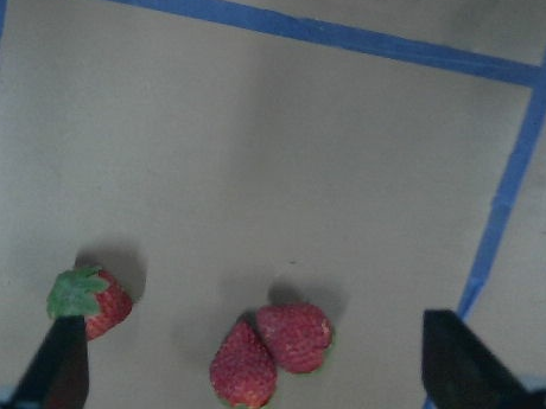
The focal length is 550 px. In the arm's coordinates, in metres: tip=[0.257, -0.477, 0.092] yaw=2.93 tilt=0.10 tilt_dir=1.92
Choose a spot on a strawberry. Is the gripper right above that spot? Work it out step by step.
Strawberry: at (243, 370)
Where the gripper would land: (226, 211)
Offset right in the picture ≈ 0.005 m
Offset up in the picture ≈ -0.069 m
Picture right, in the arm's axes = (cos(yaw), sin(yaw)) = (cos(2.93), sin(2.93)) = (-0.978, 0.210)
Picture up, in the arm's axes = (-sin(yaw), cos(yaw)) = (-0.210, -0.978)
Move = offset right × picture right + offset up × picture up = 0.005 × (-0.978, 0.210) + (-0.069) × (-0.210, -0.978) = (0.010, 0.069) m
New position = tip + move = (0.257, -0.477) + (0.010, 0.069) = (0.267, -0.408) m
Distance to move = √(0.010² + 0.069²) = 0.070 m
Lined up (within 0.02 m)? 0.070 ≥ 0.02, so no
